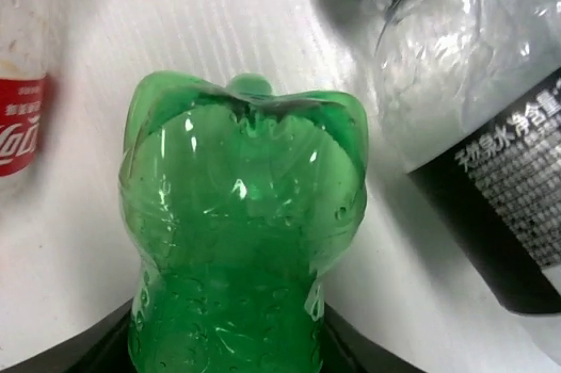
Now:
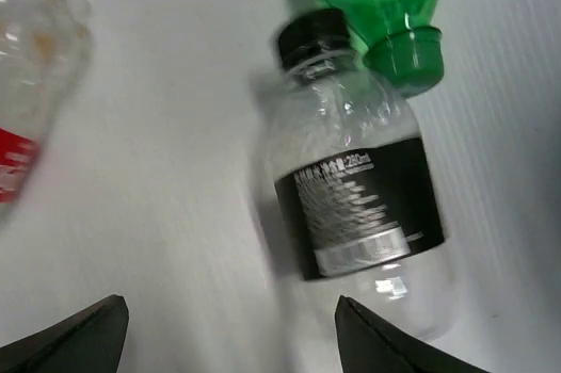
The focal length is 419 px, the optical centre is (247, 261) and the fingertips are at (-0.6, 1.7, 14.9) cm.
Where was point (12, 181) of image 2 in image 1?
[23, 141]
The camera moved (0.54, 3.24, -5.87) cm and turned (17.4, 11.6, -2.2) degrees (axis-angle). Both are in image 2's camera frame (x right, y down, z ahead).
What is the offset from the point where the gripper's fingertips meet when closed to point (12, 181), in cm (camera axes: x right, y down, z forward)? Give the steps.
In image 1: (23, 141)
Lens distortion: small
Corrected for the turn = (23, 141) rotated by (-17.4, -11.6, 2.2) degrees = (-84, 254)
Disparity in x = -84 - 12 = -96 px
Pixels from centre = -84 - 247 = -331 px
Depth = (focal length * move right - pixels from centre * move ahead) / disparity = (419 * 0.54 - (-331) * (-5.87)) / (-96) = (226.26 - 1942.97) / (-96) = -1716.71 / (-96) = 17.9 cm
Right of the camera = (x - centre x) * depth / focal length = (12 - 247) * 17.9 / 419 = -10.0 cm
Down from the camera = (y - centre y) * depth / focal length = (181 - 261) * 17.9 / 419 = -3.4 cm
Offset = (right, down, depth) - fingertips = (-10.0, -3.4, 17.9) - (-0.6, 1.7, 14.9) = (-9.4, -5.1, 3.0) cm
Between the fingers? no
